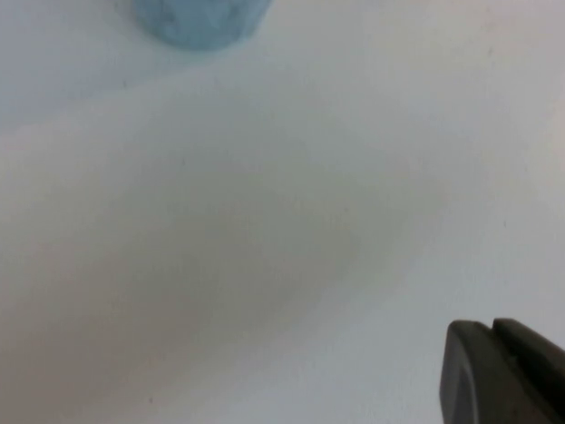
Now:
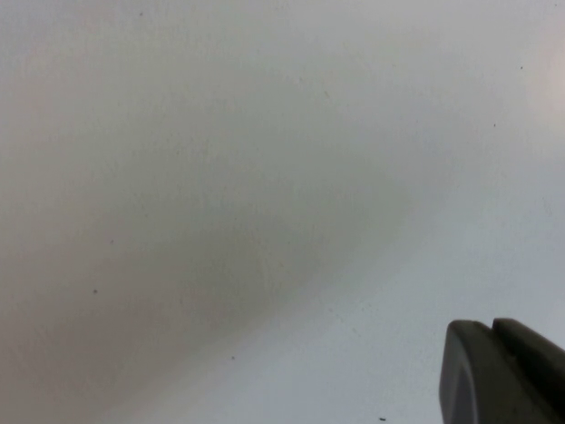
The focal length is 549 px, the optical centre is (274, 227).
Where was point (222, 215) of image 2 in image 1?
[250, 322]
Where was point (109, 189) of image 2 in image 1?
[150, 308]
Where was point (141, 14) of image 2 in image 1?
[171, 151]
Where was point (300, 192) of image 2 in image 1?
[319, 293]
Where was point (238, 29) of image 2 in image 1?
[256, 154]
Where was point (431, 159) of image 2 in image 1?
[439, 250]
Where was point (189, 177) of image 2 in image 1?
[219, 290]
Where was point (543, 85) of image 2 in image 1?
[541, 170]
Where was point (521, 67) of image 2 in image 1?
[519, 155]
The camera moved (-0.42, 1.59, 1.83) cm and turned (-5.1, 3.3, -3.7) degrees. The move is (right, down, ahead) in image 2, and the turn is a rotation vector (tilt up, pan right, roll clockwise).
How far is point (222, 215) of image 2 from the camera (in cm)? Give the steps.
Same point in image 1: (250, 322)
Lens distortion: small
With the camera's turn undone = (250, 322) rotated by (5.1, -3.3, 3.7) degrees = (214, 270)
Disparity in y = 270 - 215 = 55 px
Pixels from centre = 270 - 227 = 43 px
Depth = (focal length · move down - pixels from centre · move ahead) / disparity = (549 · 1.59 - 43 · 1.83) / 55 = (872.91 - 78.69) / 55 = 794.22 / 55 = 14.4 cm
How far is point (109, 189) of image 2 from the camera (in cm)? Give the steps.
Same point in image 1: (150, 308)
Lens distortion: small
With the camera's turn undone = (150, 308) rotated by (5.1, -3.3, 3.7) degrees = (114, 250)
Disparity in y = 250 - 189 = 61 px
Pixels from centre = 250 - 227 = 23 px
Depth = (focal length · move down - pixels from centre · move ahead) / disparity = (549 · 1.59 - 23 · 1.83) / 61 = (872.91 - 42.09) / 61 = 830.82 / 61 = 13.6 cm
